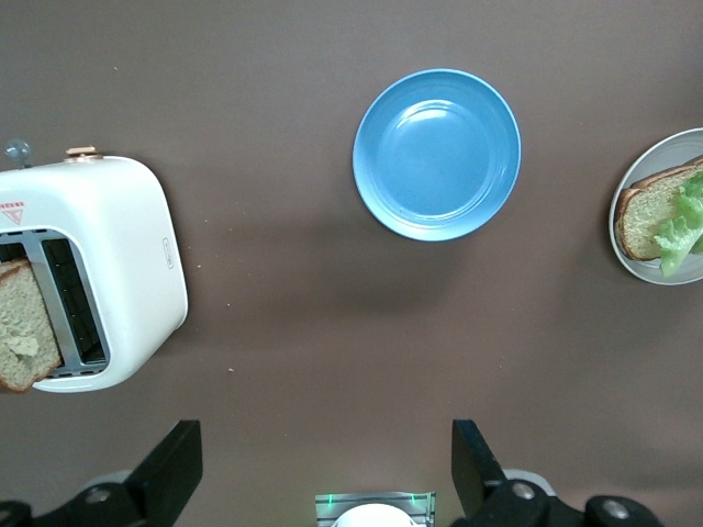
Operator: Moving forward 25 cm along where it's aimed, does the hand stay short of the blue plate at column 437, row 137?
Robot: Yes
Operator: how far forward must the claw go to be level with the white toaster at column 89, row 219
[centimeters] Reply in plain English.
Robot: That'd be 22.4 cm.
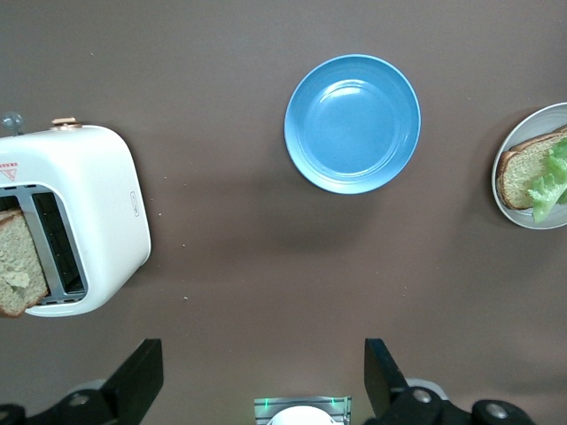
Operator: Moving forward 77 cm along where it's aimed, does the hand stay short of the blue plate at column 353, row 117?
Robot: No
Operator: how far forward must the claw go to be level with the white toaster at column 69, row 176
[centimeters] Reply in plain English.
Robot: That'd be 22.1 cm.
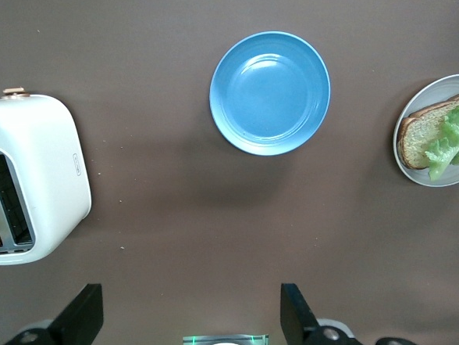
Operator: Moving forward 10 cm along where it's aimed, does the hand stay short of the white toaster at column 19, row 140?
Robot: Yes
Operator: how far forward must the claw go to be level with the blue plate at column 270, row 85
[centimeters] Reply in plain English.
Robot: That'd be 36.2 cm.
